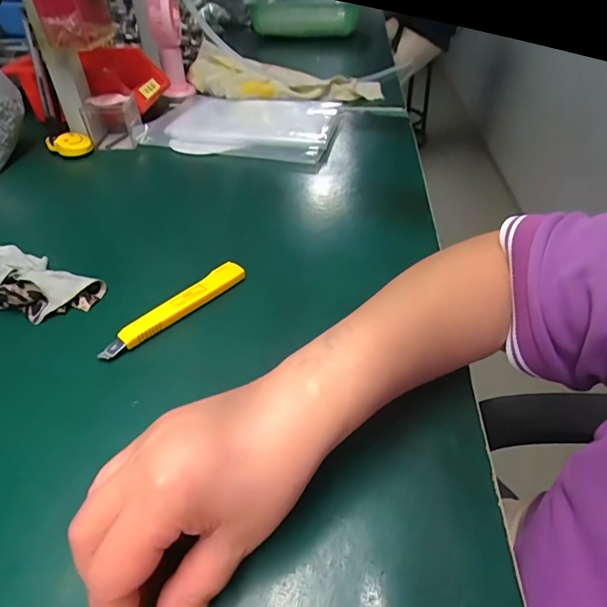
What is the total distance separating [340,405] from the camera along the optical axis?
208mm

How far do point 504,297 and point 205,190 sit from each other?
45.7 cm

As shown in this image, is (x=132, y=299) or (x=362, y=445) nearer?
(x=362, y=445)

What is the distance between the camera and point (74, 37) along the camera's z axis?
0.487 metres

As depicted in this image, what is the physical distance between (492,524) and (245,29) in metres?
1.577

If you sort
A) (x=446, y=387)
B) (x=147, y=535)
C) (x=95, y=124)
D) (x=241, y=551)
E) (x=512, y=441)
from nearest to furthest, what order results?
(x=147, y=535)
(x=241, y=551)
(x=446, y=387)
(x=512, y=441)
(x=95, y=124)

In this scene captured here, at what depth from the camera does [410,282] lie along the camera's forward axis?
0.284m

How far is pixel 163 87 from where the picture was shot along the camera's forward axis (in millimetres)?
692

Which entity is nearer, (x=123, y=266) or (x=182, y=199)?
(x=182, y=199)

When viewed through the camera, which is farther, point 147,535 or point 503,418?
point 503,418

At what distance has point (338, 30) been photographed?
131.7 centimetres

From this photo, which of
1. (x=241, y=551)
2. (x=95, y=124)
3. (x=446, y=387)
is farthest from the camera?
(x=95, y=124)

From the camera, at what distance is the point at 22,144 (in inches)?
22.54

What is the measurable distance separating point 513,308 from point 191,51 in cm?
83.9

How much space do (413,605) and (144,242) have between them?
617mm

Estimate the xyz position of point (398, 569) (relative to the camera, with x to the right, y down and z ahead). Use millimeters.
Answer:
(47, 131, 213)

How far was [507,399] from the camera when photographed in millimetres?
435

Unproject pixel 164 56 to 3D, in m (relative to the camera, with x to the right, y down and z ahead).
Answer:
(-0.238, -0.424, 0.739)

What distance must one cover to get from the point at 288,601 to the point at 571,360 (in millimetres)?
206

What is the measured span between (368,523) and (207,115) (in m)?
0.581

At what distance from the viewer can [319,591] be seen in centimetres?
20.8

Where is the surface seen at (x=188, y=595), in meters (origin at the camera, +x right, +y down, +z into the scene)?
(-0.050, 0.126, 0.186)

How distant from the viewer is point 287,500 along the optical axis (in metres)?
0.191
